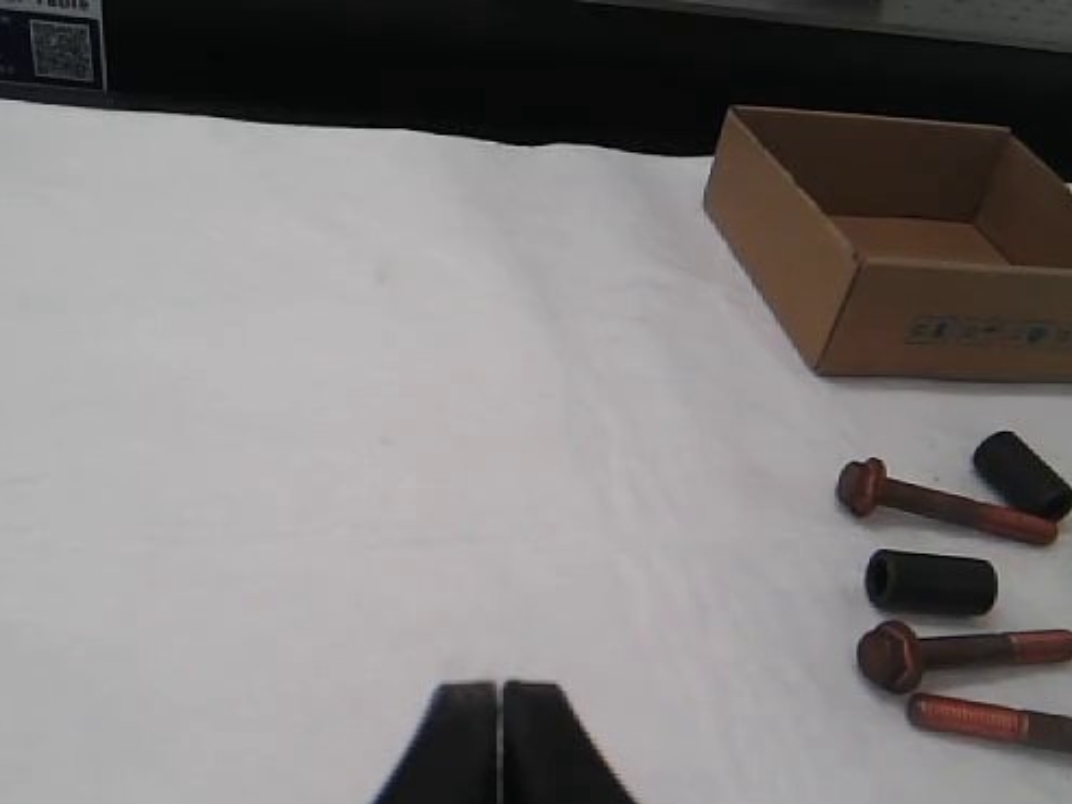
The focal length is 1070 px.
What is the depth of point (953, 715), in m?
0.298
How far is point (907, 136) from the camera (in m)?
0.527
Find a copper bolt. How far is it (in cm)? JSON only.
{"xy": [866, 489], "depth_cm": 36.1}
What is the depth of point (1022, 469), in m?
0.380
